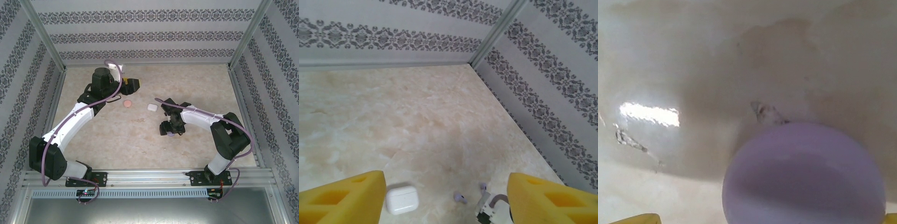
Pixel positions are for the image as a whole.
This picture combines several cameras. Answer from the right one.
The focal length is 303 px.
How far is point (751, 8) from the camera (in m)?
0.083
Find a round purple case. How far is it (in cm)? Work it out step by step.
Pixel: (803, 195)
Edge pixels: (726, 173), (883, 220)
Span in the image = sqrt((883 - 726)**2 + (220 - 173)**2) = 164 px
Real span ~ 4.9 cm
Depth = focal length * real span / span in the image = 303 * 4.9 / 164 = 9.1 cm
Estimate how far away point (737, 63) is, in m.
0.090
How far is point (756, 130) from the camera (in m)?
0.098
